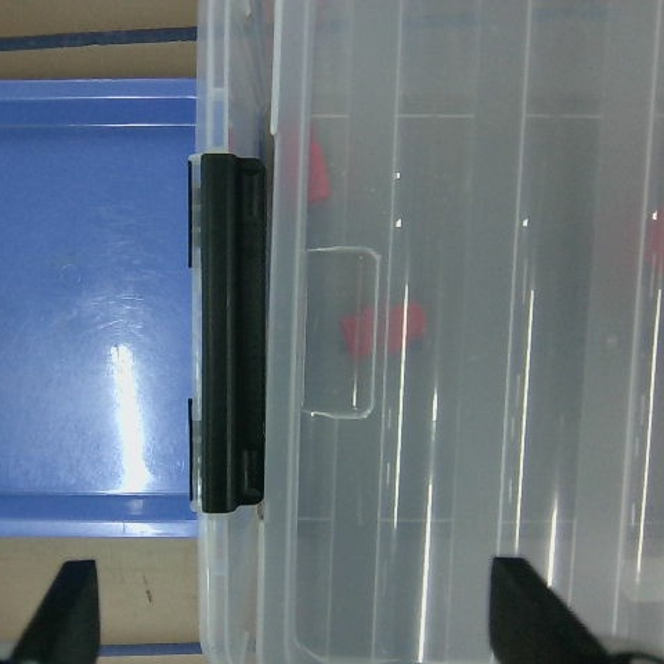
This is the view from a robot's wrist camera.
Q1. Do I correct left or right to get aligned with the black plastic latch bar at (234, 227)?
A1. Left, judging by the image.

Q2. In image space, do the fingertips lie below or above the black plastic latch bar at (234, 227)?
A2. In the picture, the fingertips are below the black plastic latch bar at (234, 227).

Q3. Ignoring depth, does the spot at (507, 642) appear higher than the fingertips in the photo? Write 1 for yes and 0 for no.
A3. 0.

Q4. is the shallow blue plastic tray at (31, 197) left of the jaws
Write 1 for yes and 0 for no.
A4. 1

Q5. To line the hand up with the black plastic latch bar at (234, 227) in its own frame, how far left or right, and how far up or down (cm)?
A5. Shift 1.9 centimeters to the left and 9.3 centimeters up.

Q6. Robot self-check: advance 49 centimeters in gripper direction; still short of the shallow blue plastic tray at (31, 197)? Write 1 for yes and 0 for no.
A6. 0

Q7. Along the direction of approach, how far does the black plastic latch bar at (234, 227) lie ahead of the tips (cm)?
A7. I'd say 16.4 centimeters.

